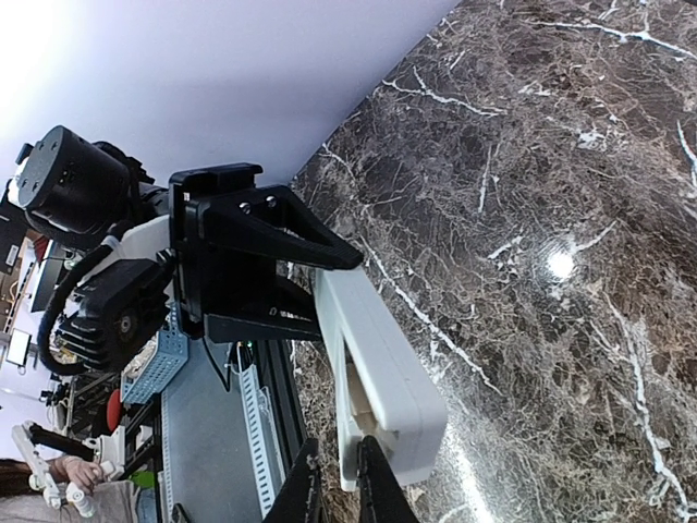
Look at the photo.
Q1. Please tell me the depth of pixel (482, 247) as seen from the camera. Measure in cm.
A1. ~35.4 centimetres

Q2. Please tell me the depth of pixel (162, 460) as seen from the camera. Measure in cm.
A2. ~71.6 centimetres

Q3. Please tell me the depth of pixel (45, 207) as seen from the camera. Measure in cm.
A3. ~16.7 centimetres

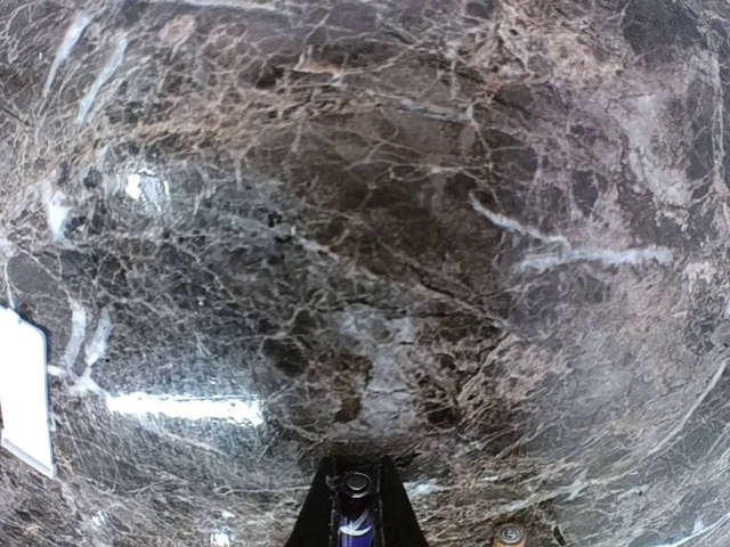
Q4. Please tell me the depth of pixel (83, 105) as seen from the camera. Measure in cm.
A4. ~7.2 centimetres

Q5. Please tell me the depth of pixel (404, 498) as seen from the camera. Measure in cm.
A5. ~7.2 centimetres

Q6. Please tell me the depth of pixel (226, 38) as seen from the camera. Measure in cm.
A6. ~6.9 centimetres

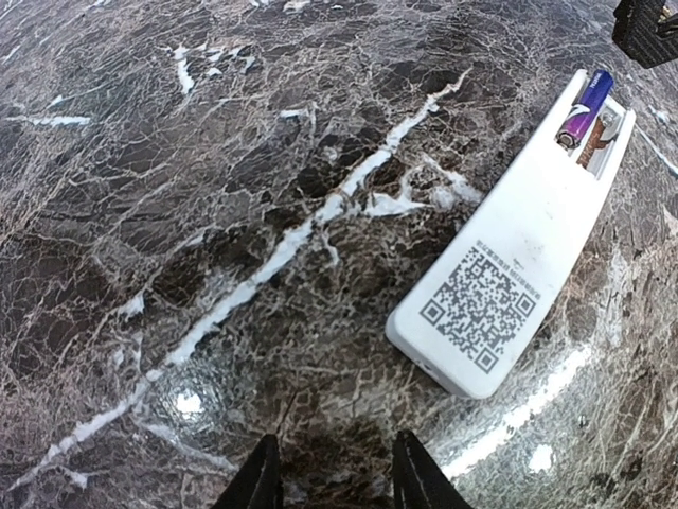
Q7. Please tell me the depth of pixel (338, 474) as seen from the camera. Measure in cm.
A7. ~9.7 centimetres

Q8. Please tell me the depth of pixel (163, 105) as seen from the camera. Measure in cm.
A8. ~14.3 centimetres

Q9. Please tell me the depth of pixel (513, 314) as seen from the camera. Measure in cm.
A9. ~9.0 centimetres

